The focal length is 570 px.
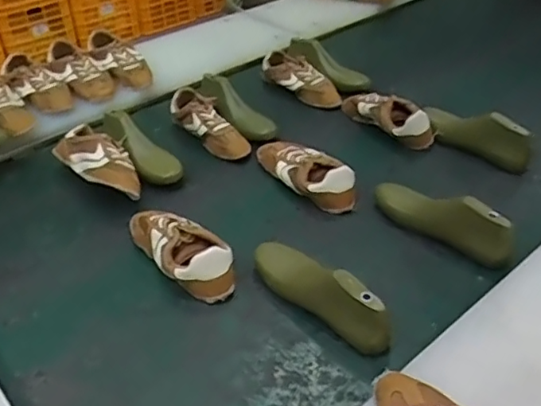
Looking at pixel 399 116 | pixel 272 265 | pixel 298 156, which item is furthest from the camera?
pixel 399 116

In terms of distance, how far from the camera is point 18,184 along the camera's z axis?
1085 mm

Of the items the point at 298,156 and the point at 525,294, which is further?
the point at 298,156

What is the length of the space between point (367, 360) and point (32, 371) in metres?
0.436

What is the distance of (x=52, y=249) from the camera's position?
0.933m

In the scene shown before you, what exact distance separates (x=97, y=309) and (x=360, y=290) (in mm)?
377

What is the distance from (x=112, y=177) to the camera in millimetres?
985

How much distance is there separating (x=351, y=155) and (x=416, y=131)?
0.634ft

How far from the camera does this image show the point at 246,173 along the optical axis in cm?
111.5

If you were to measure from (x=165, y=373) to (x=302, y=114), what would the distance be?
0.817m

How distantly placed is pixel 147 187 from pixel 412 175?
568 millimetres

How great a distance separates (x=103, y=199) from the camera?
1.040 metres

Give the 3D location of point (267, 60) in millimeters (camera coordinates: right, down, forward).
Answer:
(-7, -344, 1388)

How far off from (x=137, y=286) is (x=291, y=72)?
71.0 centimetres

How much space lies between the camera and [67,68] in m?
1.284

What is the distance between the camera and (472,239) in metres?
0.897

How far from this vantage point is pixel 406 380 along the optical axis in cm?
63.3

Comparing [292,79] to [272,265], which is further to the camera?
[292,79]

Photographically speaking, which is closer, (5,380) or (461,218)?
(5,380)

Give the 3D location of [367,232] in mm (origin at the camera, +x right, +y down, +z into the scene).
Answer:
(166, 50, 985)

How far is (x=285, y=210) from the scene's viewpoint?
103.7cm

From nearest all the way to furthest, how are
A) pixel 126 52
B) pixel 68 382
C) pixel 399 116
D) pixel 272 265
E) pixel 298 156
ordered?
1. pixel 68 382
2. pixel 272 265
3. pixel 298 156
4. pixel 399 116
5. pixel 126 52

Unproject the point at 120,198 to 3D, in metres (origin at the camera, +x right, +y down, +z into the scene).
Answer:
(-0.271, -0.008, 1.037)
